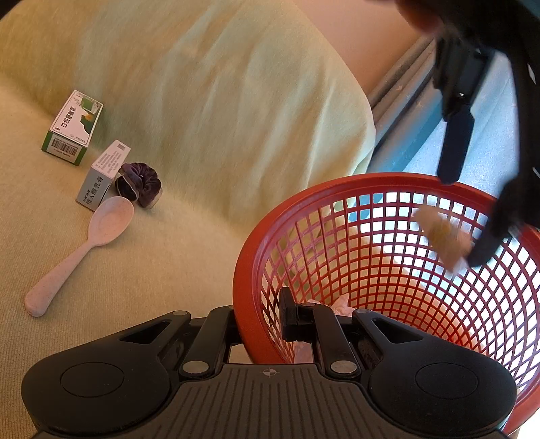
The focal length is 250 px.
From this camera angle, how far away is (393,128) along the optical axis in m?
0.592

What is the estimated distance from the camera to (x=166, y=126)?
38.4cm

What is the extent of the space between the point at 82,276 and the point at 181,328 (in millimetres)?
156

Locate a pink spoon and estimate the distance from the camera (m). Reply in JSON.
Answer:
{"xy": [84, 250], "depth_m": 0.189}

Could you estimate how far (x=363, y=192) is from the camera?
16.9cm

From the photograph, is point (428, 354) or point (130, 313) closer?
point (428, 354)

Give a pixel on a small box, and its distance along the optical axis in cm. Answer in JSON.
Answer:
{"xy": [103, 176], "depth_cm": 22.3}

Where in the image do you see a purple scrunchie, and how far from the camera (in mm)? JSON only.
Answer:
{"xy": [140, 184], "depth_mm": 298}

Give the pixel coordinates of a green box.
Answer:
(73,128)

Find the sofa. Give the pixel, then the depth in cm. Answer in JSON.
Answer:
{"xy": [203, 101], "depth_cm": 38.7}

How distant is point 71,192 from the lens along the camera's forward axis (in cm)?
22.9

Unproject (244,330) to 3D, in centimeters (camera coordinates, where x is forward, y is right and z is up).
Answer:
(8.0, -0.3, -3.8)

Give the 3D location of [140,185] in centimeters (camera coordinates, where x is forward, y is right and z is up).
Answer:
(29.9, -14.4, 4.5)

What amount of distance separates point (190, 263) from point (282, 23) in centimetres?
45.2

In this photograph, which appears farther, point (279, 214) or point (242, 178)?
point (242, 178)

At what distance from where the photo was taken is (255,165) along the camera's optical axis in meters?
0.460

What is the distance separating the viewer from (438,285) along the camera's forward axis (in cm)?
16.1

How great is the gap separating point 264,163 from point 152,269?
294 millimetres

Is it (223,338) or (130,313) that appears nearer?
(223,338)

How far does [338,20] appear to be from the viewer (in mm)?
493

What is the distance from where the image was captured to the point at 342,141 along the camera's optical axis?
1.607ft

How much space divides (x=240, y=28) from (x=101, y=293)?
44.8 centimetres
